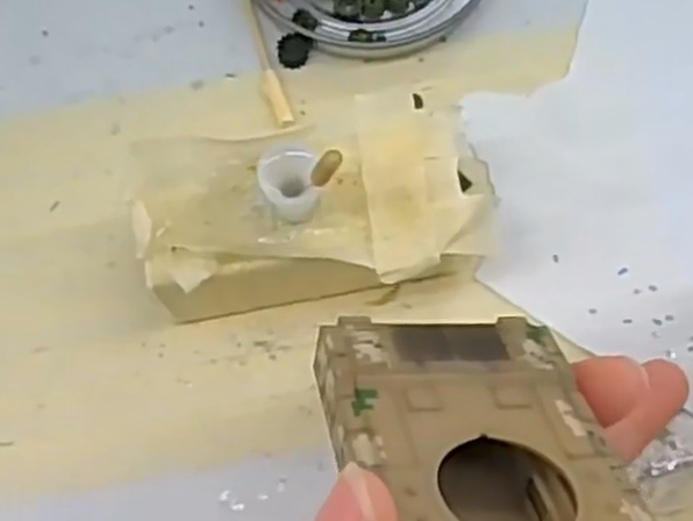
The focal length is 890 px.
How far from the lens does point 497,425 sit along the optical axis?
0.162 metres

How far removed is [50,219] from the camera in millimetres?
252

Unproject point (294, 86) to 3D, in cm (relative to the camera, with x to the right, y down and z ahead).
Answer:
(-1.5, -5.0, 26.1)

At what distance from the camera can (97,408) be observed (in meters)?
0.234

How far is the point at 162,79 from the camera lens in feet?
0.872

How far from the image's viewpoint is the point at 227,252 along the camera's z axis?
20.8cm

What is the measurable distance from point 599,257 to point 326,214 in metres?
0.080

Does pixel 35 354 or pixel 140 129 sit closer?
pixel 35 354

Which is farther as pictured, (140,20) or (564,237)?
(140,20)

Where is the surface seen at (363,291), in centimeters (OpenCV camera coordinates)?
(0.5, 0.9, 24.2)

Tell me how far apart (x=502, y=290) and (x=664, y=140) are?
66 mm

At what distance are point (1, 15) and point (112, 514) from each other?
0.494ft

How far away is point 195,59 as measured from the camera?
267 mm

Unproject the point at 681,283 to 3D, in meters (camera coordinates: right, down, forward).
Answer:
(0.092, 0.006, 0.237)

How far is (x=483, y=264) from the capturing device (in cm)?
24.1

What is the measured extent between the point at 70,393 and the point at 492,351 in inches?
4.62

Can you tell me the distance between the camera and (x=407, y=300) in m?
0.240

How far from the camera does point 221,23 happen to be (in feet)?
0.888

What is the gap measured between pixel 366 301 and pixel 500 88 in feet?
0.245

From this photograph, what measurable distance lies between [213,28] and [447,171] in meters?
0.096
